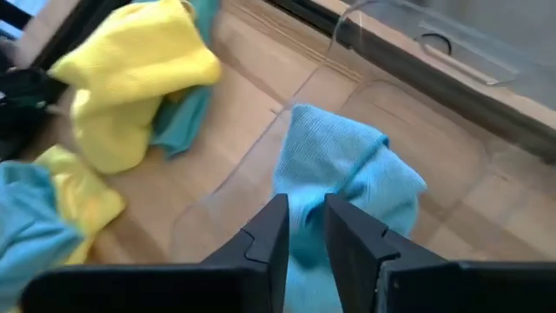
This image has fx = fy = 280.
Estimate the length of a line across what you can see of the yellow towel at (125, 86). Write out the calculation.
Physical span ≈ 18.4 cm
Endpoints: (74, 132), (194, 27)
Apparent span = √((194 − 74)² + (132 − 27)²) = 159 px
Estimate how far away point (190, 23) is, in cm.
32.6
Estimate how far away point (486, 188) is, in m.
0.253
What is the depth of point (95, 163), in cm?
36.2
